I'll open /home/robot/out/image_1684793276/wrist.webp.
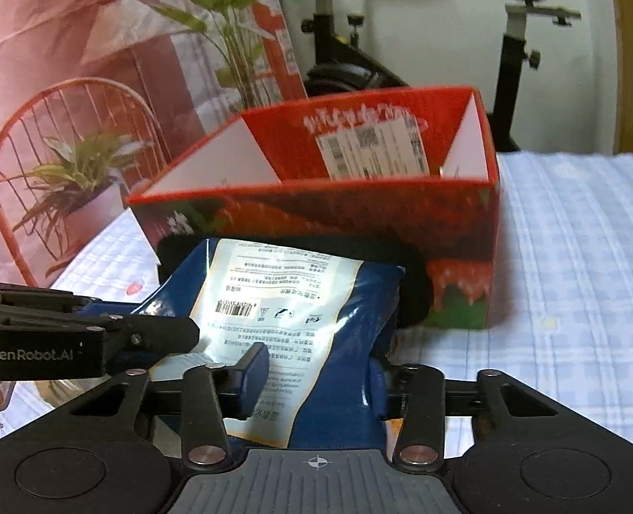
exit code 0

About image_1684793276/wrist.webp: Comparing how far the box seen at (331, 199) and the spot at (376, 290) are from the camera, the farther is the box seen at (331, 199).
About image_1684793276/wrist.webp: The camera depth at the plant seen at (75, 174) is 57cm.
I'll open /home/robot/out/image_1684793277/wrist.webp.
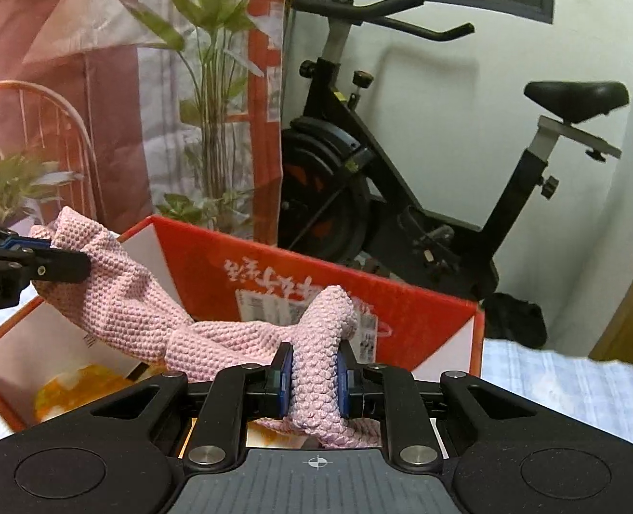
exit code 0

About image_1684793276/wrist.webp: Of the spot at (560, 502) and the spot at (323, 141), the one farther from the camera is the spot at (323, 141).
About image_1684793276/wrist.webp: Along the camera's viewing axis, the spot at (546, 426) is 6cm out.
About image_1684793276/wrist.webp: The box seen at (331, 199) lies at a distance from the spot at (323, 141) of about 24cm.
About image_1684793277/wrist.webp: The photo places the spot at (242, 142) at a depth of 82cm.
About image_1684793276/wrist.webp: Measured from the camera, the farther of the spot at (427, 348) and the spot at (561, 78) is the spot at (561, 78).
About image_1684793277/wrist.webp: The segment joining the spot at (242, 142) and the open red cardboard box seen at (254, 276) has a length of 61cm.
